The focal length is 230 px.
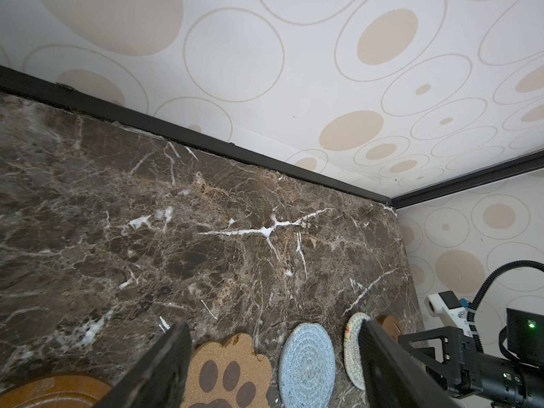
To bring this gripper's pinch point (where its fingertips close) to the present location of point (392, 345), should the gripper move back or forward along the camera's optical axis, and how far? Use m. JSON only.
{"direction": "back", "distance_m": 0.019}

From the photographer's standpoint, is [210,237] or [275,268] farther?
[275,268]

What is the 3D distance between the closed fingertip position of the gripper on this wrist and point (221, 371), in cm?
18.4

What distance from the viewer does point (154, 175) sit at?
0.823 ft

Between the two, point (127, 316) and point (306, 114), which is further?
point (306, 114)

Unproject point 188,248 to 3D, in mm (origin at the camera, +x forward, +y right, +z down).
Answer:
(253, -91, 46)

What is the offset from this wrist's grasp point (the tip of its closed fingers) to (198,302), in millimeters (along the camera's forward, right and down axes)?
(150, -79, 47)

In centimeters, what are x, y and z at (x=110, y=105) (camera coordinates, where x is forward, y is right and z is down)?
(26.0, -18.2, -10.3)

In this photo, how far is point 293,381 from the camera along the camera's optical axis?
284mm

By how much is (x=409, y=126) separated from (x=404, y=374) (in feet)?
1.34

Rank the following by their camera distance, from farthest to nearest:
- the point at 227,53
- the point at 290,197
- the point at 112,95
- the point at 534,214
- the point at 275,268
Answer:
the point at 534,214 → the point at 290,197 → the point at 275,268 → the point at 112,95 → the point at 227,53

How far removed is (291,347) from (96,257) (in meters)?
0.24

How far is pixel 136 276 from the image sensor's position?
0.21 metres

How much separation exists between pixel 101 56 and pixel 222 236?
0.20 meters

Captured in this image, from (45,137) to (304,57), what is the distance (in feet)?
0.83

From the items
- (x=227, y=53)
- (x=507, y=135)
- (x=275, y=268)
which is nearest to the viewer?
(x=227, y=53)

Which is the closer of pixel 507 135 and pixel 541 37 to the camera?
pixel 541 37

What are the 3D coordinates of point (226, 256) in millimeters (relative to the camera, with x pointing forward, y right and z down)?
(279, -55, 60)

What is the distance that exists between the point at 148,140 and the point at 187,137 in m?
0.06

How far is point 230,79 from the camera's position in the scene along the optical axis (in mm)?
261

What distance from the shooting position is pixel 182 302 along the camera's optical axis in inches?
9.24

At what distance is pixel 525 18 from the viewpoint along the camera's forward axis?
0.23 m

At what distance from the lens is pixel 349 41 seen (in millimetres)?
235

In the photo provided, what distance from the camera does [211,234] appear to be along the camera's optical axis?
0.902 ft

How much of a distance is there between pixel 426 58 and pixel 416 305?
551 mm

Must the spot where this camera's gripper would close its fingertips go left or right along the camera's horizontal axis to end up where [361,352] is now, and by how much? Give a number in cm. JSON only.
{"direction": "right", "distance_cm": 3.6}

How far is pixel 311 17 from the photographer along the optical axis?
0.684ft
